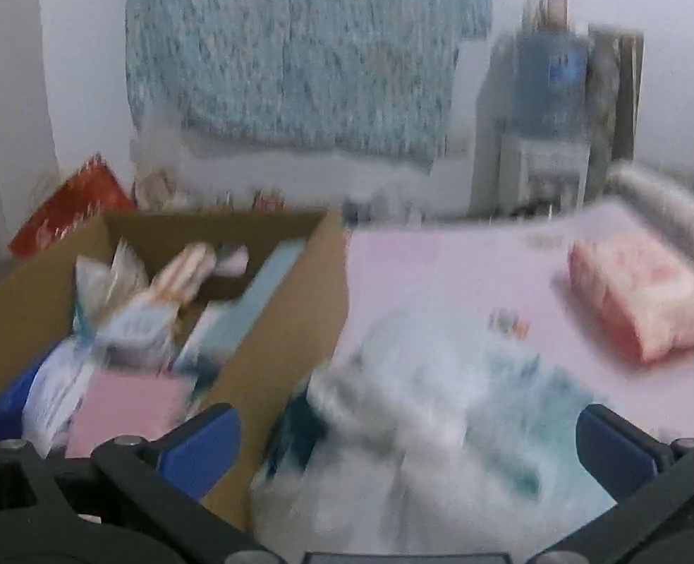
Do you think the surface at (106, 502) or the surface at (637, 331) is closer to the camera?
Answer:
The surface at (106, 502)
the surface at (503, 488) further than 20 centimeters from cam
(Y/N)
Answer:
Y
How far back from the lens is the surface at (183, 278)? [cm]
Answer:
51.0 centimeters
The surface at (190, 261) — depth? [cm]
Answer:
52.0 centimeters
